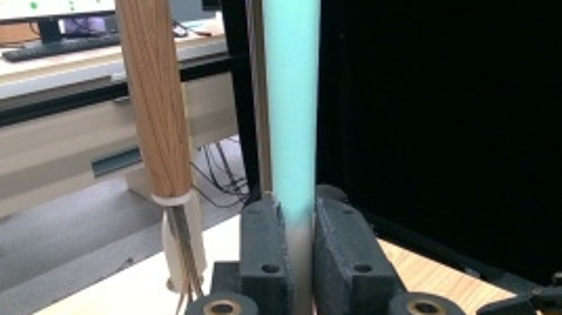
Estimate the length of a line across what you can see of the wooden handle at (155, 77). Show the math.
Actual size: about 1.6 cm
Endpoints: (129, 81), (176, 74)
Size in the image = sqrt((176 - 129)^2 + (81 - 74)^2) = 48 px
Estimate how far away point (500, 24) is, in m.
1.039
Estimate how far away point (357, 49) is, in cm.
137.7
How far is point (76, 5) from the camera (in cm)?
163.5
